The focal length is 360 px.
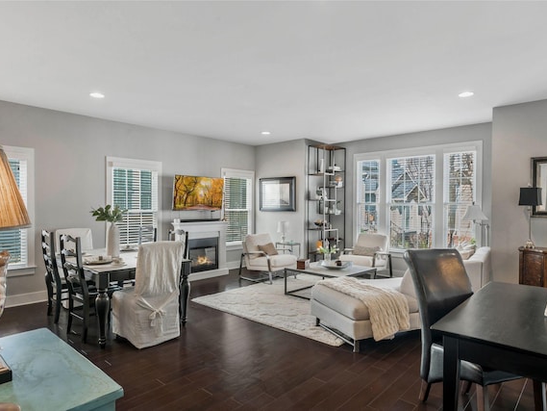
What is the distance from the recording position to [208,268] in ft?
22.6

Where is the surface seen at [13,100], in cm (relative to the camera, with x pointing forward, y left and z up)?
(467, 341, 138)

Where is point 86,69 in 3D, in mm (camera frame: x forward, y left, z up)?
(3600, 1897, 1371)

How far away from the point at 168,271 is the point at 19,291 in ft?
9.11

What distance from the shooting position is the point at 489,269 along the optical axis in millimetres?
4882

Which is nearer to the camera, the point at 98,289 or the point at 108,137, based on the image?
the point at 98,289

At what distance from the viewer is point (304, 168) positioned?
287 inches

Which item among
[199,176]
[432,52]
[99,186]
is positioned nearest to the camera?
[432,52]

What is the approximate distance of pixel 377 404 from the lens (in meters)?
2.48

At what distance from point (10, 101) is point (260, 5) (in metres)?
4.08

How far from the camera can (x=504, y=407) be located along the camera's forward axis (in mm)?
2431

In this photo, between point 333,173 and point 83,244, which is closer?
point 83,244

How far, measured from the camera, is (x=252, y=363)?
10.3 ft

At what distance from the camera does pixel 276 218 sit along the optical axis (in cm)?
782

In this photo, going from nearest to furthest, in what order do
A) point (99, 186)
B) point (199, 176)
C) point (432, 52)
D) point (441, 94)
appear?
point (432, 52) < point (441, 94) < point (99, 186) < point (199, 176)

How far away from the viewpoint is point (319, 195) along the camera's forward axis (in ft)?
24.9

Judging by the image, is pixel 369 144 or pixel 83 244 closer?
pixel 83 244

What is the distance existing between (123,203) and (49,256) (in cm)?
205

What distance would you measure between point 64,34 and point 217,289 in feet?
13.5

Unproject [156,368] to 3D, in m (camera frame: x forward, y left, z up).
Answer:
(3.04, 1.00, -1.39)

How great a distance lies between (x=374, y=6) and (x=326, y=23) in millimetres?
381

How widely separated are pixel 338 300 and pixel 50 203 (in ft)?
13.9

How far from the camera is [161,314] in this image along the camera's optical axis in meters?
3.54
